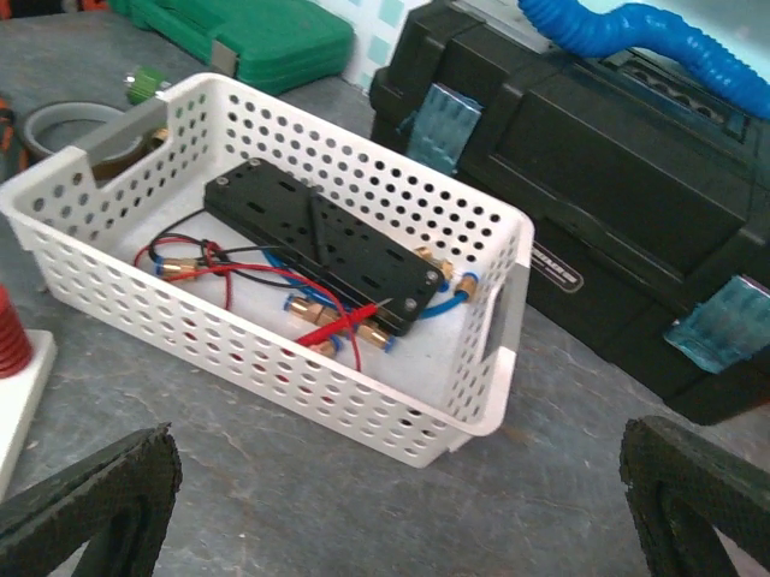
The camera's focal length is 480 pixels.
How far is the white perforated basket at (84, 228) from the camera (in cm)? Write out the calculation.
Physical size: about 29.6 cm
Opposite edges: (61, 151), (514, 361)
Size in pixels = sqrt((514 - 61)^2 + (361 - 151)^2) = 499 px
Depth = focal length * physical size / size in pixels = 480 * 29.6 / 499 = 28.5 cm
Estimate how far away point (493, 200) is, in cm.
38.0
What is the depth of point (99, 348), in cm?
30.2
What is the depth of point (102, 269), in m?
0.258
